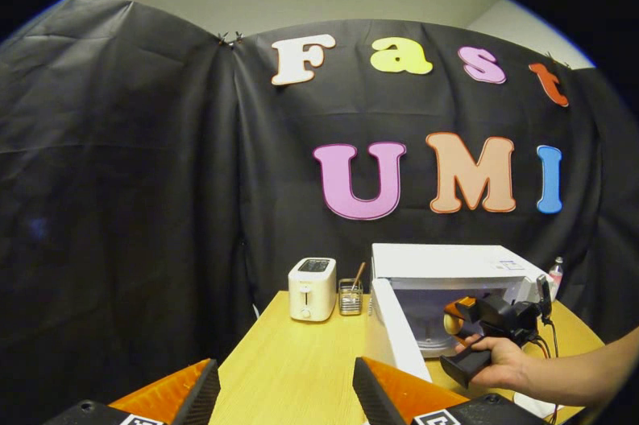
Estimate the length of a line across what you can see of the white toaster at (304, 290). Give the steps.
True size ≈ 12.8 cm
Opposite edges: (288, 290), (334, 290)
Apparent size = 334 - 288 = 46 px
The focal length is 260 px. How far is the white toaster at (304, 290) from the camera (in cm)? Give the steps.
Distance = focal length × true size / apparent size = 260 × 12.8 / 46 = 72.3 cm
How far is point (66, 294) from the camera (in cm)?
38.0
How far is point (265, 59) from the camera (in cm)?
82.8
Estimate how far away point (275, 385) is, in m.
0.46
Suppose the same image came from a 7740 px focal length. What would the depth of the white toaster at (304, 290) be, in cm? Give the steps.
Distance = focal length × true size / apparent size = 7740 × 12.8 / 46 = 2153.7 cm
